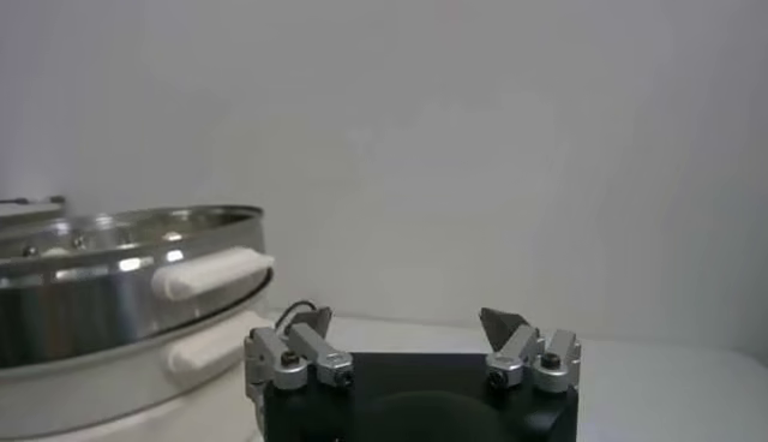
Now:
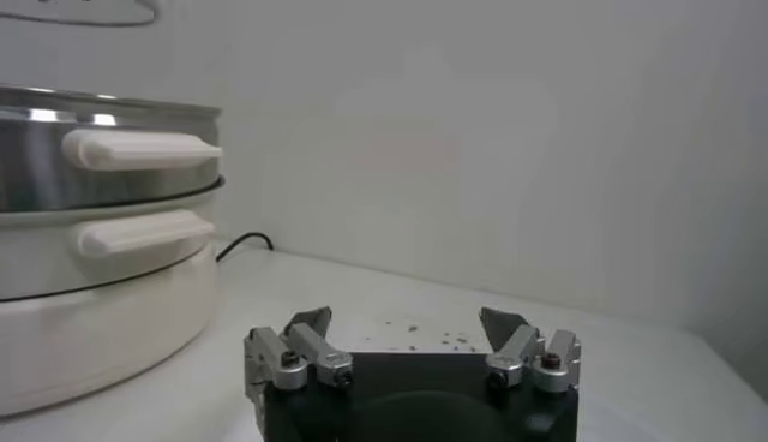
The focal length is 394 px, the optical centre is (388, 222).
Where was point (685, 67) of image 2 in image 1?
[683, 101]
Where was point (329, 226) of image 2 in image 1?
[367, 286]
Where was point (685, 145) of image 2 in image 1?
[698, 172]
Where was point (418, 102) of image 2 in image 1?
[434, 164]
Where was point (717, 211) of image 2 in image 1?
[743, 231]
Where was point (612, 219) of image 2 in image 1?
[639, 249]
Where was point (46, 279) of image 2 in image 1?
[146, 395]
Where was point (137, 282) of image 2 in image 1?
[215, 383]
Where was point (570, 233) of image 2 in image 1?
[600, 267]
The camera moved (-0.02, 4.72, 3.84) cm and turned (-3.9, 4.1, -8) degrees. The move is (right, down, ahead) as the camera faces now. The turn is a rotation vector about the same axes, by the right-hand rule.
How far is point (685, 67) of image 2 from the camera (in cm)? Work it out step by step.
Same point in image 1: (683, 101)
Lens distortion: small
Corrected for the turn = (683, 101) rotated by (3.9, -4.1, 8) degrees = (661, 117)
Disparity in y = 117 - 67 = 50 px
Pixels from centre = 117 - 222 = -105 px
Depth = (focal length * move down - pixels from centre * move ahead) / disparity = (394 * 4.72 - (-105) * 3.84) / 50 = (1859.68 - (-403.2)) / 50 = 2262.88 / 50 = 45.3 cm
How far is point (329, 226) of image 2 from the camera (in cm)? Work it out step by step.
Same point in image 1: (367, 286)
Lens distortion: small
Corrected for the turn = (367, 286) rotated by (3.9, -4.1, 8) degrees = (332, 254)
Disparity in y = 254 - 226 = 28 px
Pixels from centre = 254 - 222 = 32 px
Depth = (focal length * move down - pixels from centre * move ahead) / disparity = (394 * 4.72 - 32 * 3.84) / 28 = (1859.68 - 122.88) / 28 = 1736.8 / 28 = 62.0 cm
